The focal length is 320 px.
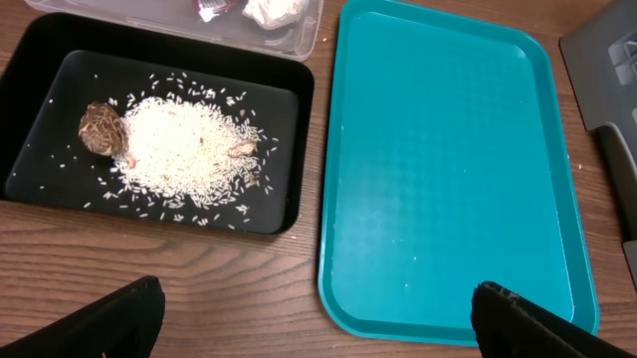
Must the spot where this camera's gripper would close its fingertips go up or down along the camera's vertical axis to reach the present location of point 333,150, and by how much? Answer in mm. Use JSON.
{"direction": "up", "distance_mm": 66}

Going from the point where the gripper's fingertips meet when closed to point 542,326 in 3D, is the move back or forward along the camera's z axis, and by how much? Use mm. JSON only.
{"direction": "back", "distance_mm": 28}

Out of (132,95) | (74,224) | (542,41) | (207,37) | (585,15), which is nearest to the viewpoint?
(74,224)

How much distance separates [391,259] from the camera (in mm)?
328

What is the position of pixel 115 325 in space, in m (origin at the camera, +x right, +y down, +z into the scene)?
(-0.047, 0.033, 0.073)

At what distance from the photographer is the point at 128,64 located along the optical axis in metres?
0.34

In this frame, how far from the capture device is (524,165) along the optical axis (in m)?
0.40

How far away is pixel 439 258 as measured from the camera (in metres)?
0.34

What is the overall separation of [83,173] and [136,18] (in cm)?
18.4

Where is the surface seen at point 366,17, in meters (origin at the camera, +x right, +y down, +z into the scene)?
(0.063, -0.216, 0.426)

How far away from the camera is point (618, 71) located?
41.3 centimetres

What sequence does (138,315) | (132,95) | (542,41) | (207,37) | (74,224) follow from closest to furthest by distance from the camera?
(138,315), (74,224), (132,95), (207,37), (542,41)

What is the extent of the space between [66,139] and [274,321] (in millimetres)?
261

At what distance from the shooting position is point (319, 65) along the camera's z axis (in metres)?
0.39

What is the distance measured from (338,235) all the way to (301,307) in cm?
7.8

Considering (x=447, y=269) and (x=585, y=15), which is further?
(x=585, y=15)

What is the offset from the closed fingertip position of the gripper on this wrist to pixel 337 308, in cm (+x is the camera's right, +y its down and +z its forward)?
(1.8, 8.5, 20.3)

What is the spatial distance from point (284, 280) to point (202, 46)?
0.25m

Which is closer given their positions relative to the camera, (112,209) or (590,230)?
(112,209)

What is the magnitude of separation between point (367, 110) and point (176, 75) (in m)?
0.22

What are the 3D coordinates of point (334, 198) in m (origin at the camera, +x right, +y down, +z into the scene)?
(0.016, 0.019, 0.336)

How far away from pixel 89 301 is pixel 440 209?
0.34 meters

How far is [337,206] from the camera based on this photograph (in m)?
0.34

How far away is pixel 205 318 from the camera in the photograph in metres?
0.28

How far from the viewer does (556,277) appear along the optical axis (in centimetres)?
35.8

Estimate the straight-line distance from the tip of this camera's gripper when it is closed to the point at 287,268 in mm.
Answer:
220

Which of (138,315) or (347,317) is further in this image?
(347,317)
